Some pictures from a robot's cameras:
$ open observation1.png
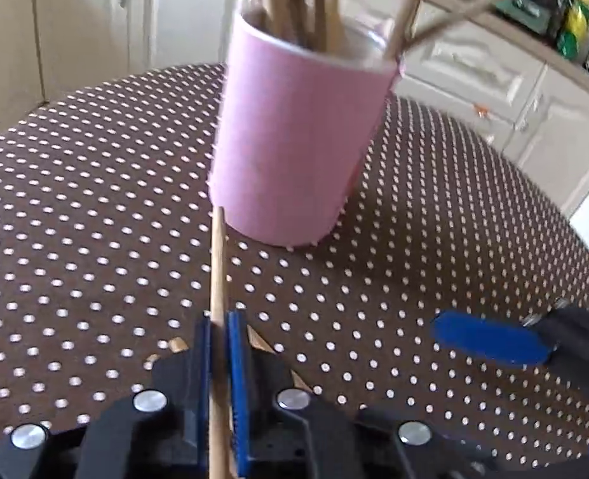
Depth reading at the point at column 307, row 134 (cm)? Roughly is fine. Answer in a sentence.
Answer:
The depth of the point at column 307, row 134 is 16 cm.
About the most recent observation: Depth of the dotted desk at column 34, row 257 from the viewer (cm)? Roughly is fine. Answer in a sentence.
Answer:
As far as I can tell, the dotted desk at column 34, row 257 is 17 cm from the camera.
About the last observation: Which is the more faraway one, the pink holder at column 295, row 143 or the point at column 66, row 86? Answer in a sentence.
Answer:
Given the pink holder at column 295, row 143 and the point at column 66, row 86, the farther one from the lens is the point at column 66, row 86.
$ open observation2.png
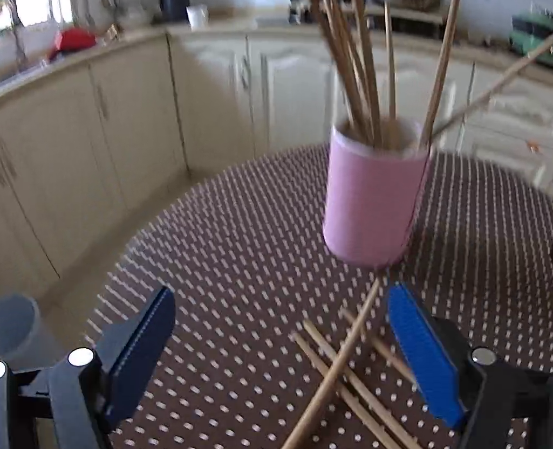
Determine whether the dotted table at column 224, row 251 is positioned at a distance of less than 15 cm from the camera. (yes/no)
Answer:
No.
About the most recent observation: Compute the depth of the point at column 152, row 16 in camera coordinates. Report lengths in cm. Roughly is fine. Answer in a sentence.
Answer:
From where the picture was taken, the point at column 152, row 16 is about 151 cm away.
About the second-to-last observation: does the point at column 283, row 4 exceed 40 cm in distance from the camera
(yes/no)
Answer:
No.
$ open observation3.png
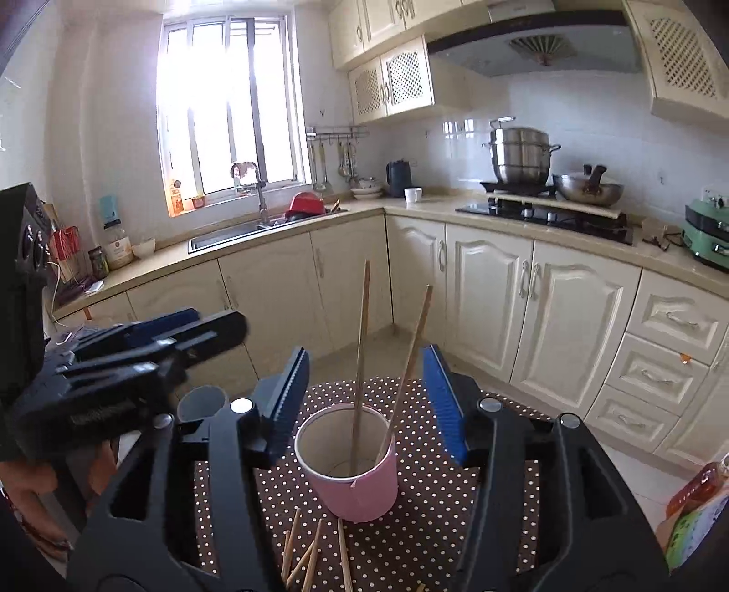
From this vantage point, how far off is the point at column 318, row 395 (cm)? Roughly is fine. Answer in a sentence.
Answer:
The photo places the point at column 318, row 395 at a depth of 39 cm.
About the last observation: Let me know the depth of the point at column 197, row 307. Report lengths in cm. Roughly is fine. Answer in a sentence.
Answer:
Seen from the camera, the point at column 197, row 307 lies at a depth of 101 cm.
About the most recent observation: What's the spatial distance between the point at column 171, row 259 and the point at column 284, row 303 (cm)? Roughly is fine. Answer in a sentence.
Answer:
The point at column 284, row 303 lies at a distance from the point at column 171, row 259 of about 55 cm.
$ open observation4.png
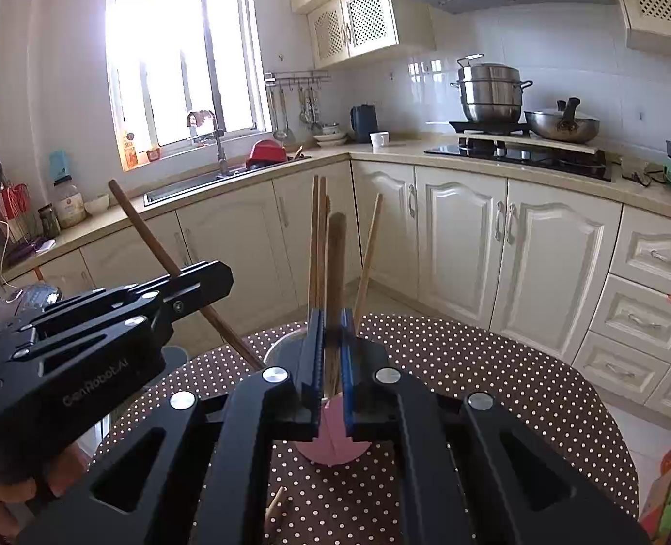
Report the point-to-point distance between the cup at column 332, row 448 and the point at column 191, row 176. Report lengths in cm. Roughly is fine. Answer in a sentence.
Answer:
distance from the cup at column 332, row 448 to the point at column 191, row 176 is roughly 162 cm
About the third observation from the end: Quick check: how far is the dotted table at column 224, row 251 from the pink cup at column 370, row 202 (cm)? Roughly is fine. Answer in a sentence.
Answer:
The segment joining the dotted table at column 224, row 251 and the pink cup at column 370, row 202 has a length of 14 cm.
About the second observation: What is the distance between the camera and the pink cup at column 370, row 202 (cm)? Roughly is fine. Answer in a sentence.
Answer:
The pink cup at column 370, row 202 is at a depth of 24 cm.
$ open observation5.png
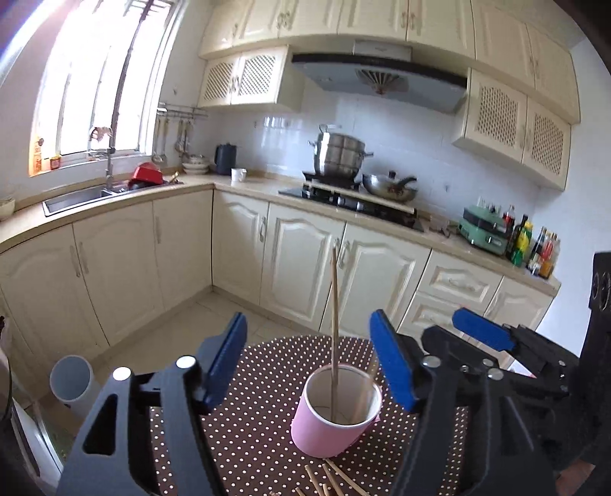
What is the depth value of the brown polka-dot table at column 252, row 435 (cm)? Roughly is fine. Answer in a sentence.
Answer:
In this image, the depth of the brown polka-dot table at column 252, row 435 is roughly 23 cm.
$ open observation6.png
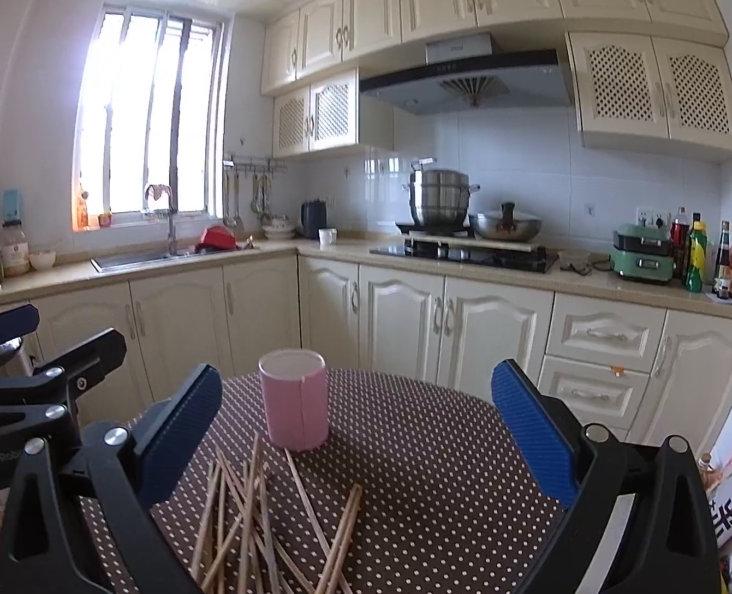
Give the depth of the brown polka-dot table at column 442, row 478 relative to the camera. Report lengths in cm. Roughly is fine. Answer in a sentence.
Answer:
The depth of the brown polka-dot table at column 442, row 478 is 34 cm.
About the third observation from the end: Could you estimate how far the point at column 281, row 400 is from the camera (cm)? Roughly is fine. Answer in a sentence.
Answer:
Along the camera's viewing axis, the point at column 281, row 400 is 8 cm out.
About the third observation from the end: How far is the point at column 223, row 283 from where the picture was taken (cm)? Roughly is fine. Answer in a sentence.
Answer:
As far as I can tell, the point at column 223, row 283 is 14 cm from the camera.
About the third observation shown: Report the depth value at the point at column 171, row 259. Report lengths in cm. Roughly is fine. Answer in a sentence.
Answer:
The distance between the lens and the point at column 171, row 259 is 98 cm.
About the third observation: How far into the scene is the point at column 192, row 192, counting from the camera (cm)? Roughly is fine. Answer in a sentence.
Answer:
The camera is separated from the point at column 192, row 192 by 140 cm.
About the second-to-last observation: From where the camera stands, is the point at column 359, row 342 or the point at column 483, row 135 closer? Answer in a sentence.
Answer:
Depth-wise, of the point at column 359, row 342 and the point at column 483, row 135, the nearer is the point at column 359, row 342.
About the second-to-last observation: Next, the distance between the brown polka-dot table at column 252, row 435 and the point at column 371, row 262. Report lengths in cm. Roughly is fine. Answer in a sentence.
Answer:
The brown polka-dot table at column 252, row 435 and the point at column 371, row 262 sit about 93 cm from each other.
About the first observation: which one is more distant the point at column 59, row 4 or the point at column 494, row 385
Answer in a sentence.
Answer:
Of the point at column 59, row 4 and the point at column 494, row 385, the more remote from the camera is the point at column 59, row 4.
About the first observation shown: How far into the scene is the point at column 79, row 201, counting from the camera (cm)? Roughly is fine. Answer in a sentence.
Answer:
Seen from the camera, the point at column 79, row 201 lies at a depth of 20 cm.
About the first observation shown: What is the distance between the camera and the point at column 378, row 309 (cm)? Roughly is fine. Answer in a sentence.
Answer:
The point at column 378, row 309 sits 20 cm from the camera.
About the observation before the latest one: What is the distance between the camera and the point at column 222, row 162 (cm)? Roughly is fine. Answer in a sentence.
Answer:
The point at column 222, row 162 sits 154 cm from the camera.
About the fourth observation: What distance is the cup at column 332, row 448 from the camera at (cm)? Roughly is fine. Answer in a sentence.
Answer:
Seen from the camera, the cup at column 332, row 448 lies at a depth of 22 cm.
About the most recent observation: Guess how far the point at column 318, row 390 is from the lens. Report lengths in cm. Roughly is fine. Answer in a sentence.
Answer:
As far as I can tell, the point at column 318, row 390 is 38 cm from the camera.
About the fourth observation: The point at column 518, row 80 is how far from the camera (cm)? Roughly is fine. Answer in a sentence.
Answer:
The distance between the lens and the point at column 518, row 80 is 83 cm.
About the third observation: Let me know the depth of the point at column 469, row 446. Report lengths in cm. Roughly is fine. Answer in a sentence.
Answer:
Looking through the camera, the point at column 469, row 446 is about 6 cm away.
